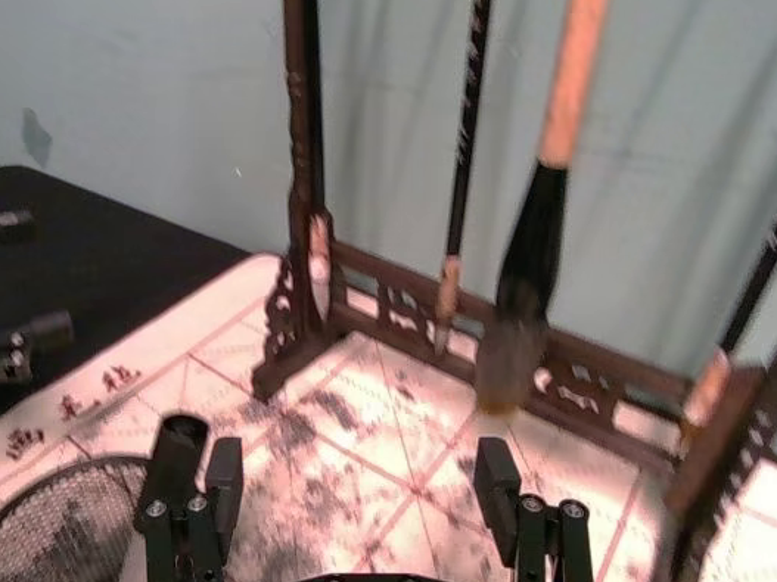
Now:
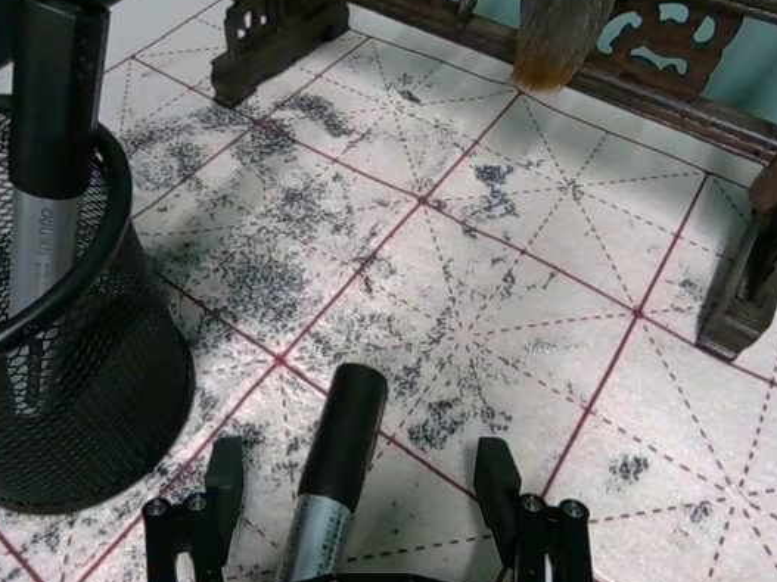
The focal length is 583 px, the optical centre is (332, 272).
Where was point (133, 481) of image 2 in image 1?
out of view
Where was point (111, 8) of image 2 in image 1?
[173, 309]
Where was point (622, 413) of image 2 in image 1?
out of view
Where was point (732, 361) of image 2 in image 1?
out of view
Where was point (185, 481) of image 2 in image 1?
out of view
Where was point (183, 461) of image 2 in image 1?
out of view
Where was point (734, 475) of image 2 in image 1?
out of view
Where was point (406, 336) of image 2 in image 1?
out of view
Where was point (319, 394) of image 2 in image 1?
out of view
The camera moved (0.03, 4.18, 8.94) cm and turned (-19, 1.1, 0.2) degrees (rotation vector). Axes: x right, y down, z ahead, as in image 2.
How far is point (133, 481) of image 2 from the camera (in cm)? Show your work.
In image 1: out of view, so can't triangulate
Depth by eye ≈ 18.4 cm
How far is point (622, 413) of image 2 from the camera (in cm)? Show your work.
In image 1: out of view, so can't triangulate
Depth by eye ≈ 19.8 cm
